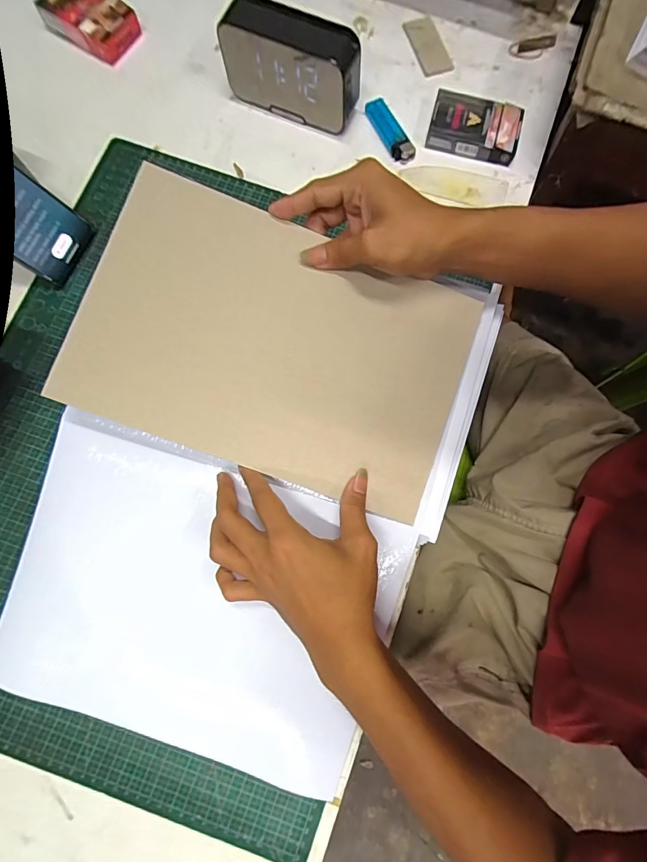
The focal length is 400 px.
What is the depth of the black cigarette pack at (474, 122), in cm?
44.3
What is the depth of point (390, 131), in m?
0.440
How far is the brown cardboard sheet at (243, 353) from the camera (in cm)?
33.1
